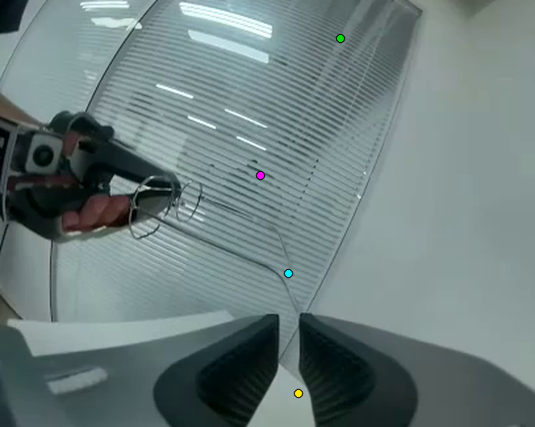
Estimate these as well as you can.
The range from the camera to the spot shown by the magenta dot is 24.4 inches.
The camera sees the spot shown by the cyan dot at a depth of 25.4 inches.
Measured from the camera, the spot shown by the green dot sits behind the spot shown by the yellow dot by 4.8 inches.
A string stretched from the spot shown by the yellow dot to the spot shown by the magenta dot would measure 26.5 inches.
